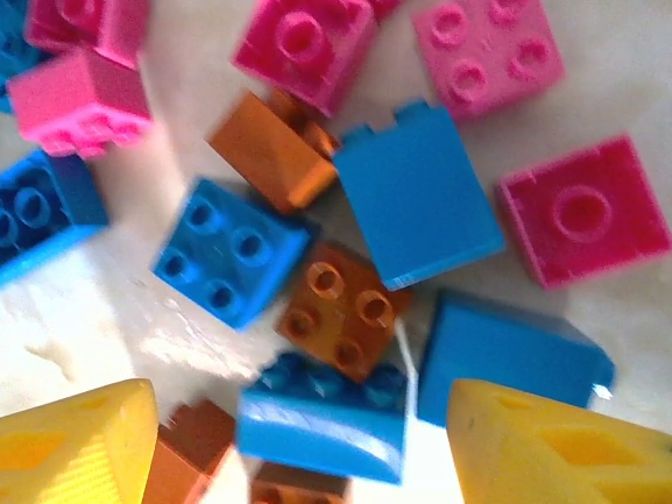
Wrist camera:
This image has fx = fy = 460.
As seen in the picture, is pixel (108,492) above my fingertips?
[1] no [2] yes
1

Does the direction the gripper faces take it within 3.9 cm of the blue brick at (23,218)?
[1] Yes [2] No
2

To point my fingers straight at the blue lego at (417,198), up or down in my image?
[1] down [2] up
2

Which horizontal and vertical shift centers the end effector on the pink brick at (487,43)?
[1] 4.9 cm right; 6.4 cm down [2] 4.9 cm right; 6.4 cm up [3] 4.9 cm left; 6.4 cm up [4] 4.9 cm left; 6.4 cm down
2

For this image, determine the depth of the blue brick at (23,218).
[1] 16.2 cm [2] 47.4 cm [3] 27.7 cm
1

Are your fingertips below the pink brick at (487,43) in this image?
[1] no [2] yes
2

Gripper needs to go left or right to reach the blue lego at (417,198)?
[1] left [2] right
2

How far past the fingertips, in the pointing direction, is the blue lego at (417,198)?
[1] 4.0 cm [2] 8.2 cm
1

